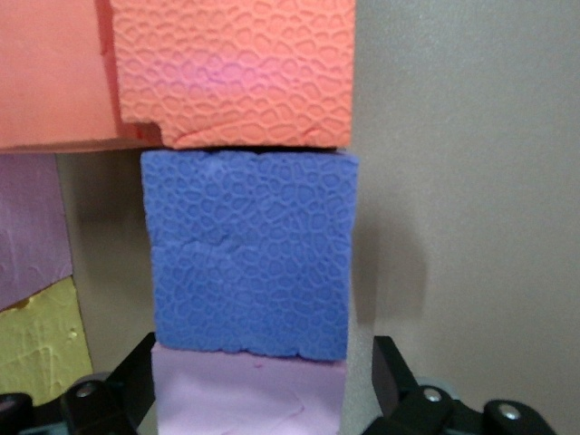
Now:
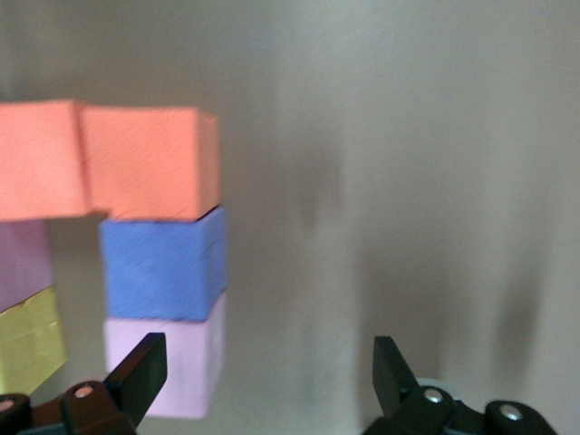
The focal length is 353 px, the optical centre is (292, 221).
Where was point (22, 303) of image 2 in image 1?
[23, 303]
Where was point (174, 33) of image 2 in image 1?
out of view
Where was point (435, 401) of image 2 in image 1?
on the gripper
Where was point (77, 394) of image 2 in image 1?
on the gripper
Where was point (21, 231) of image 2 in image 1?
[20, 186]
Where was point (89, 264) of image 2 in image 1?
[126, 244]
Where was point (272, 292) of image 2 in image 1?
[420, 299]
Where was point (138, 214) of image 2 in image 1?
[219, 135]
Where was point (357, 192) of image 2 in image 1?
out of view
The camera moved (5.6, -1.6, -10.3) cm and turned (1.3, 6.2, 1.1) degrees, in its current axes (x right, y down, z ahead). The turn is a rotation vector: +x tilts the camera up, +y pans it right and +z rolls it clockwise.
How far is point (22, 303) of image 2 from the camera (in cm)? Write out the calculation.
Match in image 1: (23, 303)
Lens distortion: small
Without the rotation = (23, 303) rotated by (-1.3, -6.2, -1.1) degrees = (-43, 326)
Disparity in x = -43 - 22 = -65 px
Pixels from centre = -43 - 292 = -335 px
Depth = (focal length * move right - pixels from centre * move ahead) / disparity = (353 * 5.6 - (-335) * (-10.3)) / (-65) = (1976.8 - 3450.5) / (-65) = -1473.7 / (-65) = 22.7 cm
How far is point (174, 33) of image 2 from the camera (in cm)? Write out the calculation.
Match in image 1: out of view, so can't triangulate
Estimated depth: about 23.1 cm
